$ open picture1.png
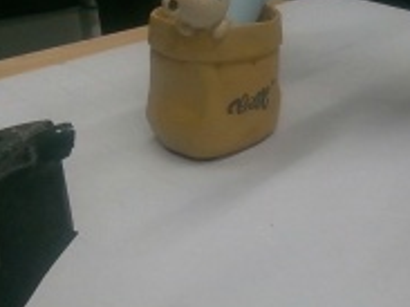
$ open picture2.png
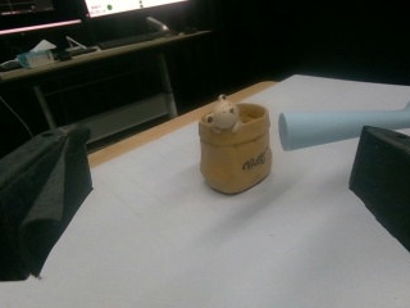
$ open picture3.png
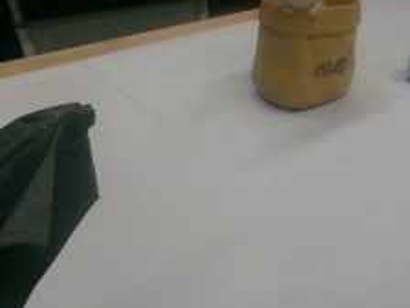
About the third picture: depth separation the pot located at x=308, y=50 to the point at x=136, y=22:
57.8 inches
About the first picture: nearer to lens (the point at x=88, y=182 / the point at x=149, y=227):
the point at x=149, y=227
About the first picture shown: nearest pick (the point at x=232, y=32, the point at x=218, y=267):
the point at x=218, y=267
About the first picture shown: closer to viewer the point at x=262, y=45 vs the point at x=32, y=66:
the point at x=262, y=45
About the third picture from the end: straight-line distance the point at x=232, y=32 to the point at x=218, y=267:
4.8 inches
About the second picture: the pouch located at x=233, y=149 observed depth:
10.8 inches
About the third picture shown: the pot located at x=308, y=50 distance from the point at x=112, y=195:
6.3 inches
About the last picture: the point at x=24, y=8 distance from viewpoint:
60.6 inches
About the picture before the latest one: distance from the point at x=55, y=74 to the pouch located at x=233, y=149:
37.5 inches
